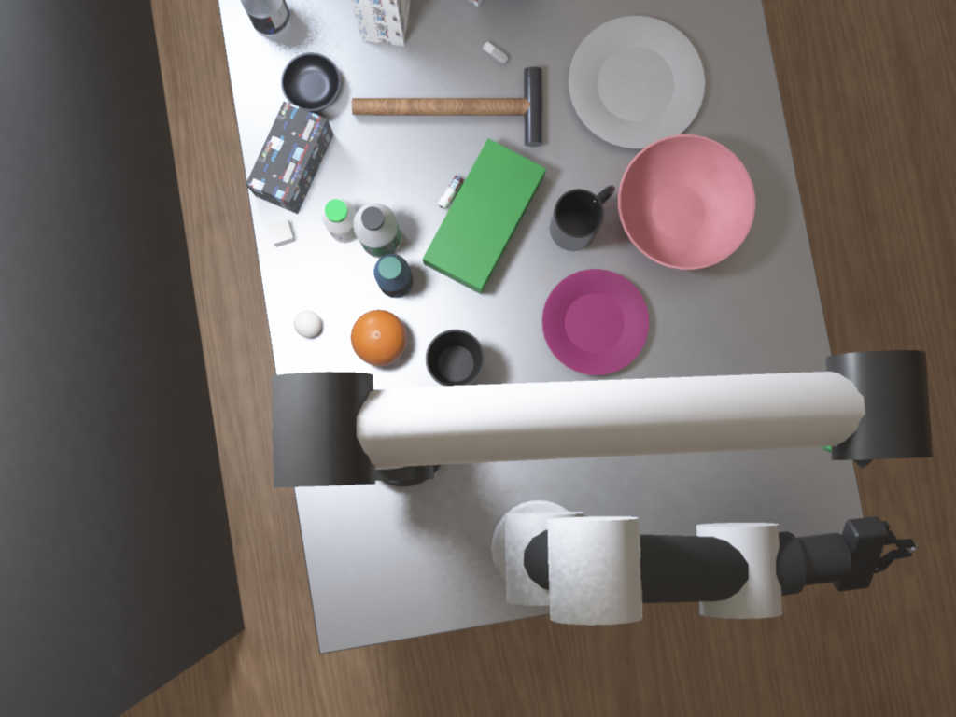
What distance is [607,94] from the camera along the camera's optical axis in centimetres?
174.2

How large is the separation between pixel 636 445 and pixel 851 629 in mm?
1424

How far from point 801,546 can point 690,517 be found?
0.777ft

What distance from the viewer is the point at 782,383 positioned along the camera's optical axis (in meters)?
1.100

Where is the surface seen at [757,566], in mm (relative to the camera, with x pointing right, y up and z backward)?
(333, -247, -1432)

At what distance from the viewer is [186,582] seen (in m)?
1.929

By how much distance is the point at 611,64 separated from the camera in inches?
68.73

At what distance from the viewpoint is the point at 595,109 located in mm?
1733

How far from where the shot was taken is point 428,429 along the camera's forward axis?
1049 mm

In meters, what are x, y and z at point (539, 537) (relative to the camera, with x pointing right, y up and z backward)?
(0.073, -0.214, -1.438)

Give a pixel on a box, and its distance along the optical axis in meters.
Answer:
(290, 157), 1.659 meters

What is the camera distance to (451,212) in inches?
66.19

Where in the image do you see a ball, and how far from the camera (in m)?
(307, 323), 1.675 m

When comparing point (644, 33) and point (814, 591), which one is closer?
point (644, 33)

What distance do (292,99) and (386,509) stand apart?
602 mm

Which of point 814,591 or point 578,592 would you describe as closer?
point 578,592

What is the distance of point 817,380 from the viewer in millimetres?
1106

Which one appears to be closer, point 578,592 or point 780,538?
point 578,592

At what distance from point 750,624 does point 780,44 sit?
114.8 centimetres
